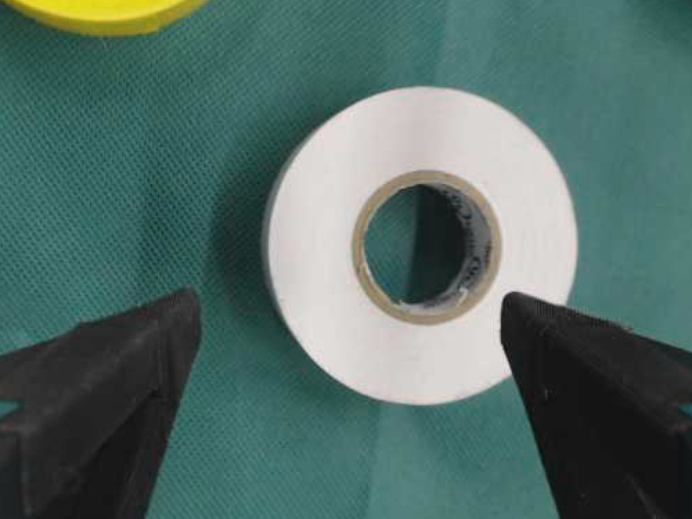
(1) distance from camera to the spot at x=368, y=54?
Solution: 22.0 centimeters.
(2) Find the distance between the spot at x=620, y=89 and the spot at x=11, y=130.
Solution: 15.4 centimeters.
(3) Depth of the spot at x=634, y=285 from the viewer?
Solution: 23.8 centimeters.
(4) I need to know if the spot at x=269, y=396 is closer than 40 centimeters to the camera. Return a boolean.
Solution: True
